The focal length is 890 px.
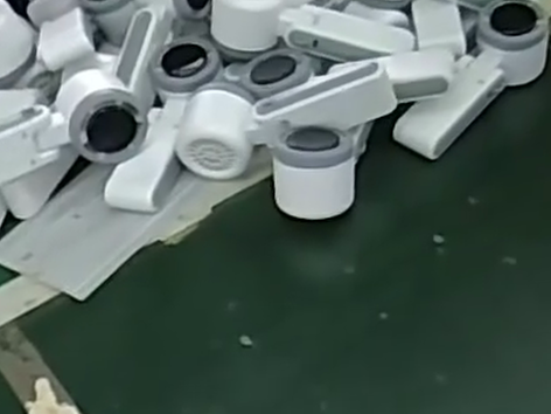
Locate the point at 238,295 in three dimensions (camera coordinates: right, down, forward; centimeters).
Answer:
(-2.4, 6.0, 60.9)

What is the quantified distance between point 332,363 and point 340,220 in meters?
0.13

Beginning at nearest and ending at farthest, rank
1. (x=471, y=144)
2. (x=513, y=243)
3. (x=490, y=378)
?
(x=490, y=378)
(x=513, y=243)
(x=471, y=144)

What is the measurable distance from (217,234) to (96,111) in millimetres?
127

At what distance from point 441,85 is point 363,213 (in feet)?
0.37

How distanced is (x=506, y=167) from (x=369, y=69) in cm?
13.1

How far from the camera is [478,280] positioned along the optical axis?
0.60m

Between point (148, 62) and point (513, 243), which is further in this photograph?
point (148, 62)

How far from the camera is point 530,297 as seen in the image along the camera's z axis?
1.938 ft

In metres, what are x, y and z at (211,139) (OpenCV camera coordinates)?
(-0.046, -0.049, 0.661)

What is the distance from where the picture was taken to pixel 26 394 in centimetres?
57.3

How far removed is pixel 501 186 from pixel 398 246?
0.10m

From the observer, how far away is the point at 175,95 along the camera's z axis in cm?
74.0

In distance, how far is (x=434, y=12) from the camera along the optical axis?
29.65 inches

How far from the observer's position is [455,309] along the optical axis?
0.59m

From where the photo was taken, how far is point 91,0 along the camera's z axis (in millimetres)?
795

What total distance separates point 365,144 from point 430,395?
0.23 meters

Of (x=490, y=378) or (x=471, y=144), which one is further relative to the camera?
(x=471, y=144)

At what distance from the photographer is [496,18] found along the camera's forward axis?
28.82 inches

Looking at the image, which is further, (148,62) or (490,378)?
(148,62)

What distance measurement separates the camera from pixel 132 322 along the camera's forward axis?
0.60 metres

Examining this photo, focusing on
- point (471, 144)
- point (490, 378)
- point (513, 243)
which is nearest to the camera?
point (490, 378)

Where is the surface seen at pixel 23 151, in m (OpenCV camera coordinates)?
(-0.182, -0.040, 0.668)
